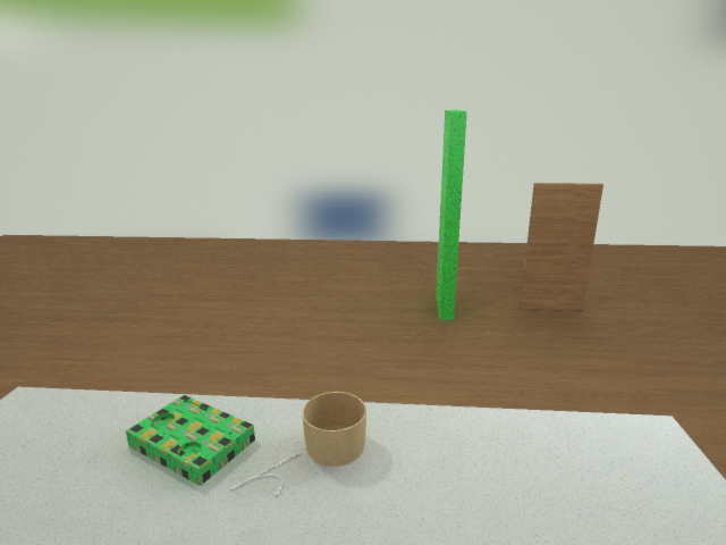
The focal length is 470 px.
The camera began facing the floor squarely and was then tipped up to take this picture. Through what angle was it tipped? About 70°
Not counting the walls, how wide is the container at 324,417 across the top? About 5 inches
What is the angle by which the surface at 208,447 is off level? About 1°
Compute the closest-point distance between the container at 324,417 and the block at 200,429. About 4 inches
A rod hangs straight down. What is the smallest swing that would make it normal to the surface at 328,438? About 89°
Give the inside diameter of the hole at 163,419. About 2 inches
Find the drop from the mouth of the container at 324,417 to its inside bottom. About 3 inches
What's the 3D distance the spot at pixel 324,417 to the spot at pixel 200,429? About 10 inches
